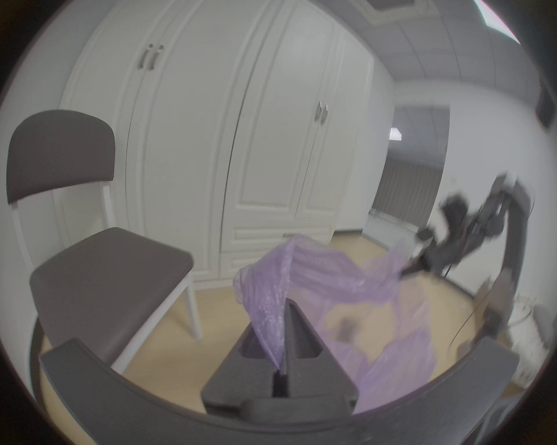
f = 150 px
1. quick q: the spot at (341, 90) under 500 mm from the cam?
no
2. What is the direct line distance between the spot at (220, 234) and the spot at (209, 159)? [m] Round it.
about 0.33 m
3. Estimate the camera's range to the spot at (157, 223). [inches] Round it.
about 20 in
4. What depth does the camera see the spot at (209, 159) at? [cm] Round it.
about 52 cm
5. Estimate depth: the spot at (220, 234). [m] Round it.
about 0.67 m
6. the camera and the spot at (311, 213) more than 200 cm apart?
no
